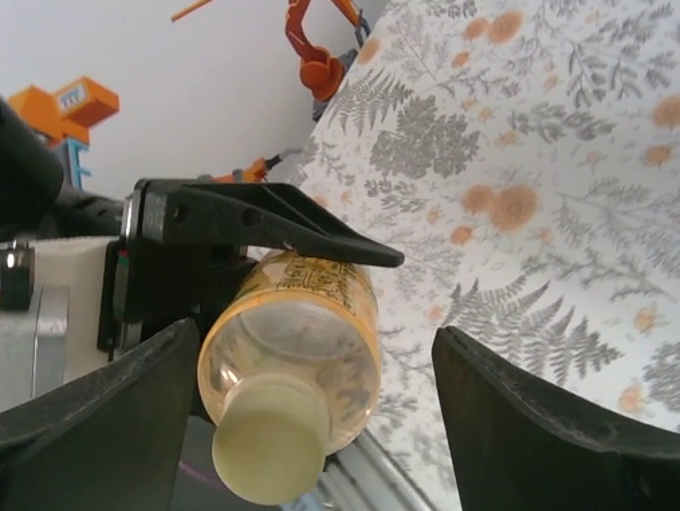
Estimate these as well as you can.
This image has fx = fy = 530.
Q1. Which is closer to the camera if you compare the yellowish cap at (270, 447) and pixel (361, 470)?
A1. the yellowish cap at (270, 447)

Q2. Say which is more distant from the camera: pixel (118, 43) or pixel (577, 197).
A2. pixel (118, 43)

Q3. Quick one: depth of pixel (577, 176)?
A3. 460 mm

